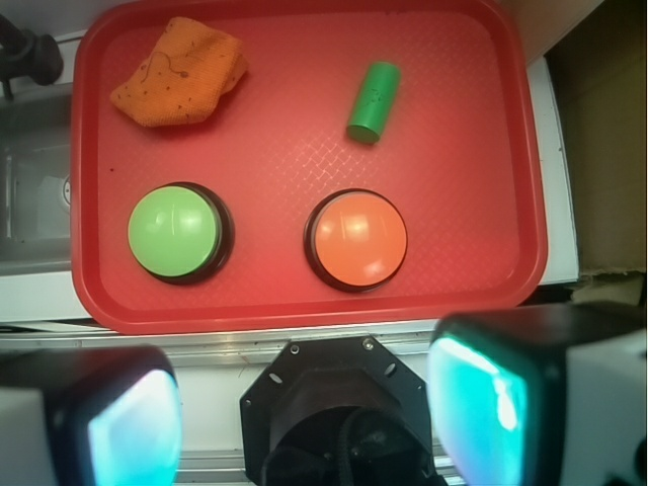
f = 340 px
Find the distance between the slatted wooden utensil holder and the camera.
This photo doesn't show any slatted wooden utensil holder.

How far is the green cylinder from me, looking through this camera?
I'd estimate 276 millimeters.

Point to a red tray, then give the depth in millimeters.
<506, 254>, 294 millimeters

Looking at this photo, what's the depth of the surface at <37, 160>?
306 millimeters.

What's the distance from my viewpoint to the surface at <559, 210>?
Approximately 298 millimeters.

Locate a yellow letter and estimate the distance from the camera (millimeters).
I don't see any yellow letter in this image.

